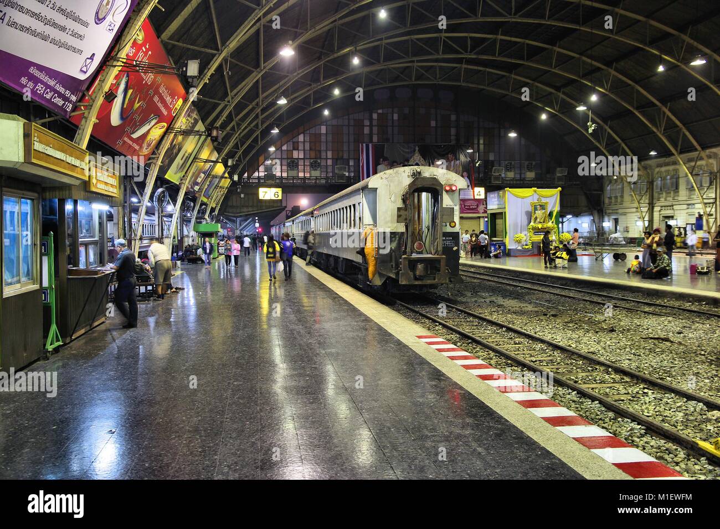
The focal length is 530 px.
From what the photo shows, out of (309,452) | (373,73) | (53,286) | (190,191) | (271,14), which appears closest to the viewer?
(309,452)

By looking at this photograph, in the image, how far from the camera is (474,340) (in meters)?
8.79

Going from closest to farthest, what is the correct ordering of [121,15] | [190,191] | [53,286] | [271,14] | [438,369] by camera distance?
[438,369] → [53,286] → [121,15] → [271,14] → [190,191]

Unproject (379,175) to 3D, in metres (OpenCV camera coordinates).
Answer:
(0.50, -2.26, 13.33)

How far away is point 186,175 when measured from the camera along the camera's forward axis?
2791 centimetres

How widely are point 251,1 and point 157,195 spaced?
9.59m

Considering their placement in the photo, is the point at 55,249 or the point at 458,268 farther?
the point at 458,268

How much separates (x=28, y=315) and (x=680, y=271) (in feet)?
70.2

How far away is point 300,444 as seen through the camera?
4.16 metres

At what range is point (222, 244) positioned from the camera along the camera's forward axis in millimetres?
44406

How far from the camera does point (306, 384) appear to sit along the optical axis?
19.5ft

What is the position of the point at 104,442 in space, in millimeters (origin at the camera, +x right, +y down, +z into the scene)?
(-2034, 1424, 4203)

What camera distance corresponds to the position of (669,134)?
4025cm

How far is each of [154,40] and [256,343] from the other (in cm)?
1189

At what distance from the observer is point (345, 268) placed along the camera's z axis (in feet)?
60.7

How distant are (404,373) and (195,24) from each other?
56.0 ft

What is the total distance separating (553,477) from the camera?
3605 mm

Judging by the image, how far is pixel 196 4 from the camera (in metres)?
16.3

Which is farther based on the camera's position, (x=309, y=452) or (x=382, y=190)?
(x=382, y=190)

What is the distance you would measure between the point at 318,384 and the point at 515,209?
2479cm

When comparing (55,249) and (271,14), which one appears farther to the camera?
(271,14)

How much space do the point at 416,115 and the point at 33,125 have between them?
160ft

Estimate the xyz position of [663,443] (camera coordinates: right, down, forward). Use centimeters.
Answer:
(263, 155, 457)
